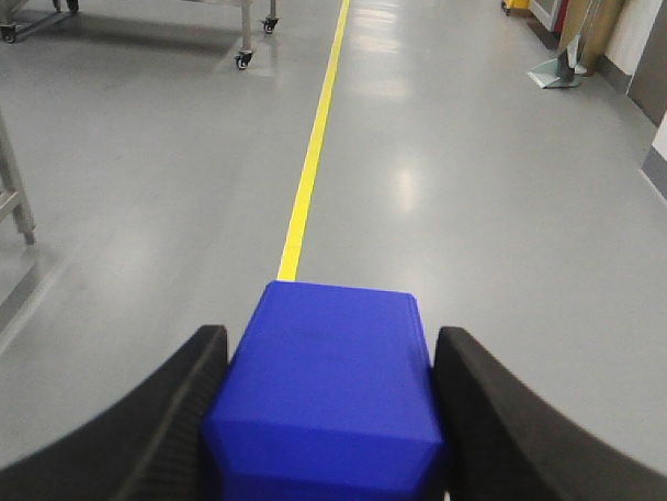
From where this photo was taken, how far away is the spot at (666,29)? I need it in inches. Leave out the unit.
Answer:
107.3
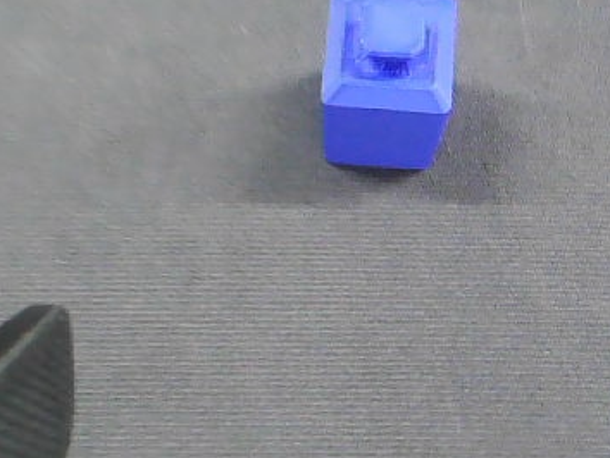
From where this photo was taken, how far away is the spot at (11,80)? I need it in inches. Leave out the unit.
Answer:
14.8
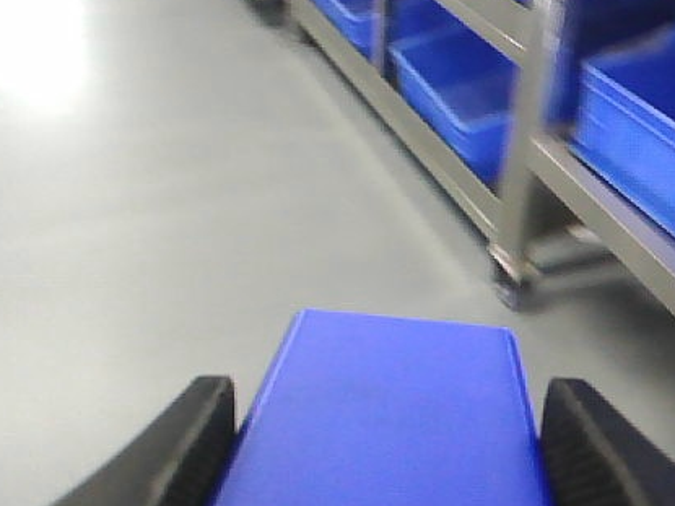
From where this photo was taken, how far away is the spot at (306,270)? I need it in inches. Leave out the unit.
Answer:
67.3
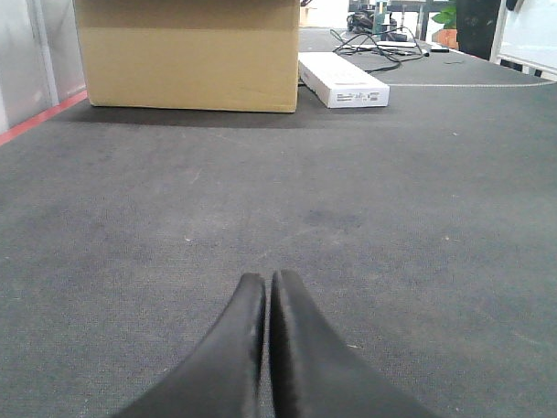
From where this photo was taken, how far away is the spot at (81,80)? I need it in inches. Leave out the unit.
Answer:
42.6
